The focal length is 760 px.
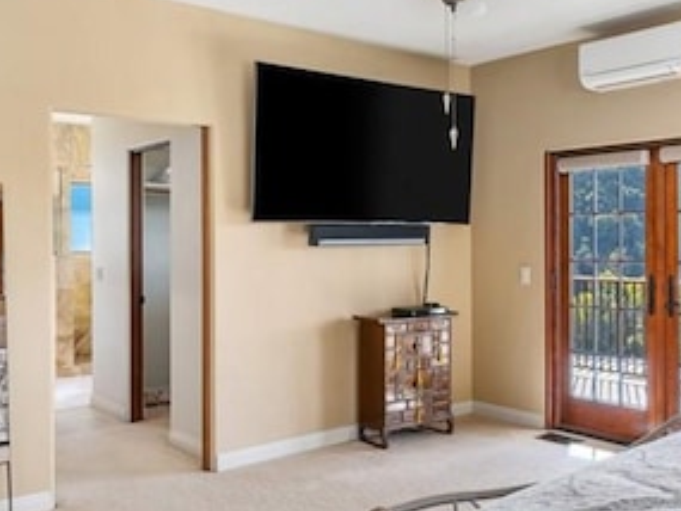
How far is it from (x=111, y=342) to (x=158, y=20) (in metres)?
2.84

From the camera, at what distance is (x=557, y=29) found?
4.72 meters

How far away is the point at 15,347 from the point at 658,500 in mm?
3356

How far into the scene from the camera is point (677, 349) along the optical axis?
4.40 meters

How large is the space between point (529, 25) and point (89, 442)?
158 inches

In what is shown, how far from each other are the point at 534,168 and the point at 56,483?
11.7ft

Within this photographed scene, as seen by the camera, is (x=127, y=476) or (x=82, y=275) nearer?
(x=127, y=476)

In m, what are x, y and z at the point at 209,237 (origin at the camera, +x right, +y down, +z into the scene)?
(-0.75, -0.10, 4.76)

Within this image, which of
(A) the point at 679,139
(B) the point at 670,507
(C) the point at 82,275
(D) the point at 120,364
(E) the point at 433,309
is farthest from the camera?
(C) the point at 82,275

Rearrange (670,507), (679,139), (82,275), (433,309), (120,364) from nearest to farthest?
(670,507), (679,139), (433,309), (120,364), (82,275)

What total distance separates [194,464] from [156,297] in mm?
2115

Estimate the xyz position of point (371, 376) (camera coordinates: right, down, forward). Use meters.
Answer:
(0.23, 0.81, 5.11)

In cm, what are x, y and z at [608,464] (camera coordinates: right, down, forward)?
(73, 57, 195)

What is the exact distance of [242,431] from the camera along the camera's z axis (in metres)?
4.79

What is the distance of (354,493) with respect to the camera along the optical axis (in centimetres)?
411

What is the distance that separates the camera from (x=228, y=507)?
4.02 meters

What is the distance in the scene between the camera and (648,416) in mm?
4538

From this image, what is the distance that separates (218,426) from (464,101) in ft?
9.23

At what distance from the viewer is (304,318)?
16.6ft

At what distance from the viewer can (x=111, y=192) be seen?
20.7 ft

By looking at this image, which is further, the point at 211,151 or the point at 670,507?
the point at 211,151

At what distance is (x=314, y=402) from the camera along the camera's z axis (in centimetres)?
508
